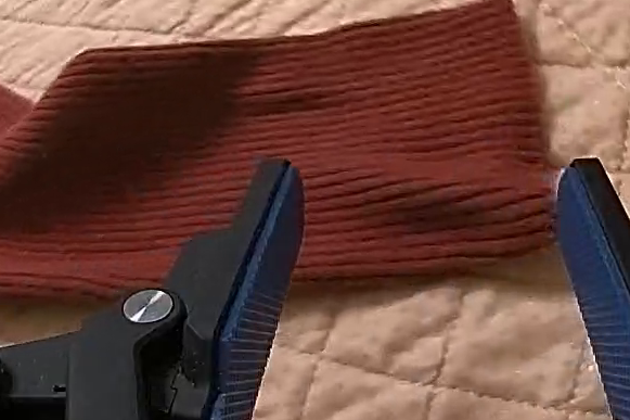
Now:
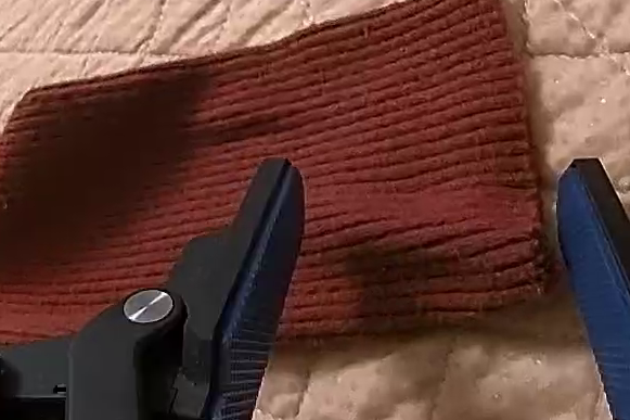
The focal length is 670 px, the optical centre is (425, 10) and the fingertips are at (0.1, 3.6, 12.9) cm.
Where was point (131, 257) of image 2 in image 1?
[166, 210]
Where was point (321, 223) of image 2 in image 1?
[359, 182]
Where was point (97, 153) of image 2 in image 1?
[143, 113]
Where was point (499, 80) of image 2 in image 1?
[515, 78]
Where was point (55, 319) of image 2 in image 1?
[79, 266]
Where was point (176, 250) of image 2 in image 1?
[210, 209]
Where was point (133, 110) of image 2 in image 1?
[185, 77]
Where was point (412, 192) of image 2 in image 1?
[440, 160]
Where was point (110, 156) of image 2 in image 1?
[152, 122]
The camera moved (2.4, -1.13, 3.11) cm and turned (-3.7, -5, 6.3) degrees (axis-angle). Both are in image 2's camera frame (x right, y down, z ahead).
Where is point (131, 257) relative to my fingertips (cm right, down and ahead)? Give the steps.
In image 1: (166, 210)
Lens distortion: too large to triangulate
Depth by eye: about 15.2 cm
Right of the camera: about -7.5 cm
Down from the camera: about 6.4 cm
From the fingertips = (right, down, depth) - fingertips = (-7.5, 6.4, 15.2) - (0.1, 3.6, 12.9) = (-7.6, 2.8, 2.3) cm
Between the fingers? no
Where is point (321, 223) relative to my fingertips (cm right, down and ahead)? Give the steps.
In image 1: (359, 182)
Lens distortion: small
Without the rotation = (359, 182) rotated by (3.7, 5, -6.3) degrees = (435, 139)
Shift in x = 435 - 321 = 114 px
Pixels from centre = 435 - 425 = 10 px
Depth = (focal length * move right - pixels from centre * move ahead) / shift = (670 * 2.4 - 10 * 3.11) / 114 = (1608 - 31.1) / 114 = 1576.9 / 114 = 13.8 cm
Right of the camera: about -2.2 cm
Down from the camera: about 4.6 cm
From the fingertips = (right, down, depth) - fingertips = (-2.2, 4.6, 13.8) - (0.1, 3.6, 12.9) = (-2.3, 1.0, 0.9) cm
Between the fingers? maybe
